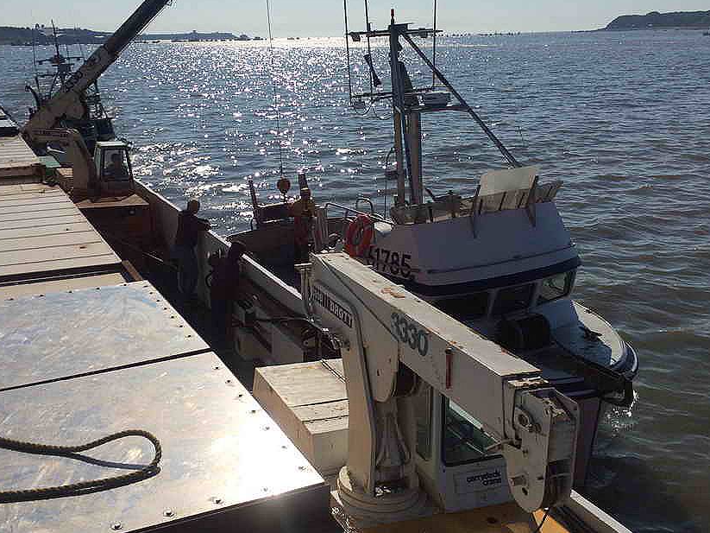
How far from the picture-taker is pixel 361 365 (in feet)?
18.4

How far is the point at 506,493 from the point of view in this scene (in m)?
6.86

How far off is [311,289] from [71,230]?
4278 mm

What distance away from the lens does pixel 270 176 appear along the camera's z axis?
3330 cm

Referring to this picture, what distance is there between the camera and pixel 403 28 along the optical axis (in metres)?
12.3

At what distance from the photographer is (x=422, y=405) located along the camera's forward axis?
6177 millimetres

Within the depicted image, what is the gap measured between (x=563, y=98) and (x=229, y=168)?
119 ft

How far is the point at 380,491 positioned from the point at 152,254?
35.1ft

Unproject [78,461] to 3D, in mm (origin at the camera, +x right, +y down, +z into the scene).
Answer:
(-1337, 941, 3489)

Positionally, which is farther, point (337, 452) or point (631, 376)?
point (631, 376)

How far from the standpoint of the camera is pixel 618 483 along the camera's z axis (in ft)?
37.9

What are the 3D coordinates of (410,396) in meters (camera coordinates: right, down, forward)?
(0.45, 1.06, 5.95)

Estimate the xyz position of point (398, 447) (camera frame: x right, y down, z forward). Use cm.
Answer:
(37, 153, 619)

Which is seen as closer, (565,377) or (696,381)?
(565,377)

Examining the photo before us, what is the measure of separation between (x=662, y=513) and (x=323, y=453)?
666 cm

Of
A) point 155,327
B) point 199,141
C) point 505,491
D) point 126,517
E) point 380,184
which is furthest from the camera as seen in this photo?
point 199,141

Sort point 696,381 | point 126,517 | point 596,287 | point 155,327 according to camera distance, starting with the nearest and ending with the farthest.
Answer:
point 126,517 < point 155,327 < point 696,381 < point 596,287

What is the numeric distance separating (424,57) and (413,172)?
1.97m

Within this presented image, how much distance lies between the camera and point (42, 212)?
10169 mm

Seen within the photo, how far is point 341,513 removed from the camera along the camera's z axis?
3.56m

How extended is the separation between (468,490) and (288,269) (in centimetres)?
970

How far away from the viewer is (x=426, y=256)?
34.5 feet

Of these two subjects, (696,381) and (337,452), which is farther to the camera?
(696,381)
